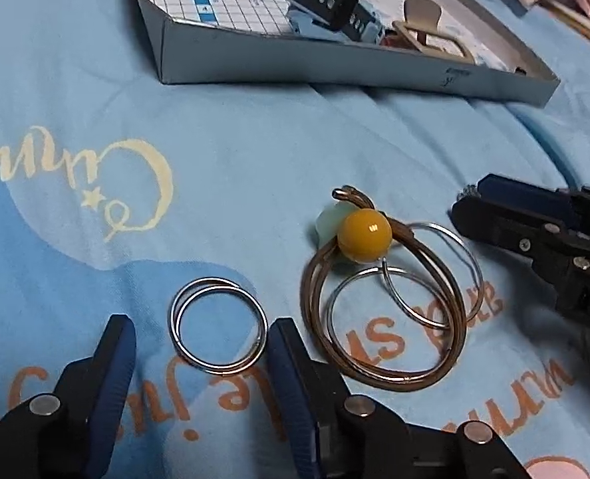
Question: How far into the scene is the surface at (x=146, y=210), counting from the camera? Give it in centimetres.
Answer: 12.1

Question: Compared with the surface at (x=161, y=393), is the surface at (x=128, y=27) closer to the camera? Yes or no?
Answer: no

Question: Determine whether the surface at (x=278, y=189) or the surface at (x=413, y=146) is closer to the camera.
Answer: surface at (x=278, y=189)

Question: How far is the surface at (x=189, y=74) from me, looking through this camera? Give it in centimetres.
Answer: 17.7

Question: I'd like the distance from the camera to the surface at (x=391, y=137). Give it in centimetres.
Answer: 19.4

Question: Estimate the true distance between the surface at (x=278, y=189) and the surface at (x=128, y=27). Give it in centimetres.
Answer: 12.7

